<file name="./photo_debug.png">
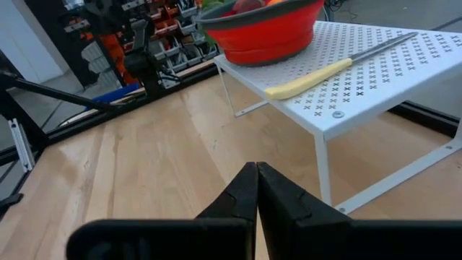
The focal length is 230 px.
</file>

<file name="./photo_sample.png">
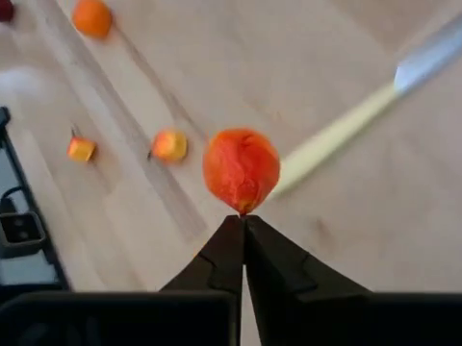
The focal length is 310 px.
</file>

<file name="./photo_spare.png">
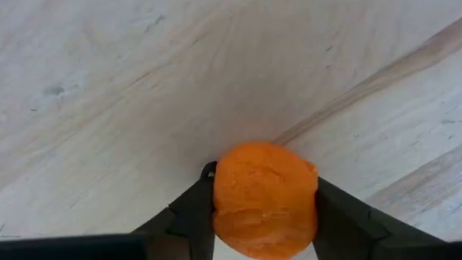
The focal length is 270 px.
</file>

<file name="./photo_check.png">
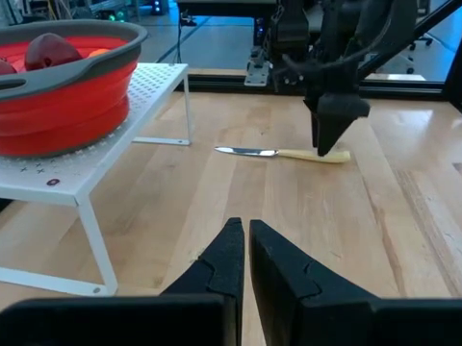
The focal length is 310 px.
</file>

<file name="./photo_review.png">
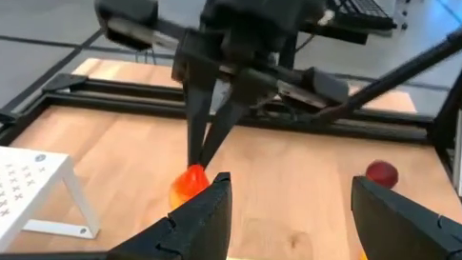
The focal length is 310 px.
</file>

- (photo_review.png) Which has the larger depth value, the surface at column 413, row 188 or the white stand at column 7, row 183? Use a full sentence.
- Between the surface at column 413, row 188 and the white stand at column 7, row 183, the one lying at greater depth is the surface at column 413, row 188.
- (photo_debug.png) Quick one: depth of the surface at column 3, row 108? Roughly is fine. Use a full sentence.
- The surface at column 3, row 108 appears at a camera distance of 0.60 m.
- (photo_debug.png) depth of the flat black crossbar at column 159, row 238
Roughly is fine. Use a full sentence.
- From the lens, the flat black crossbar at column 159, row 238 is about 0.03 m away.
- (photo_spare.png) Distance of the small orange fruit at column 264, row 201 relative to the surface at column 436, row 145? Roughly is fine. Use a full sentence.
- The vector from the surface at column 436, row 145 to the small orange fruit at column 264, row 201 has a length of 0.08 m.
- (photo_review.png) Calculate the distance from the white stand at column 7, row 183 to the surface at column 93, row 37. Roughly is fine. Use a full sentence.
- Taking depth into account, the white stand at column 7, row 183 and the surface at column 93, row 37 are 2.85 m apart.
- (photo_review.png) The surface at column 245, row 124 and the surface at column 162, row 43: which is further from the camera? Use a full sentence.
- Looking at the surface at column 245, row 124 and the surface at column 162, row 43, the one further back is the surface at column 245, row 124.
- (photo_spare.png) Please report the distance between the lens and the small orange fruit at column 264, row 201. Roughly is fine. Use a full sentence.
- Looking through the camera, the small orange fruit at column 264, row 201 is about 0.08 m away.
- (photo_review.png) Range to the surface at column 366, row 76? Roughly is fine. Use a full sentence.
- Relative to the camera, the surface at column 366, row 76 sits at a depth of 2.35 m.
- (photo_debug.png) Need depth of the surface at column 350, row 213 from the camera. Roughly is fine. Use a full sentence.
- The camera sees the surface at column 350, row 213 at a depth of 0.27 m.
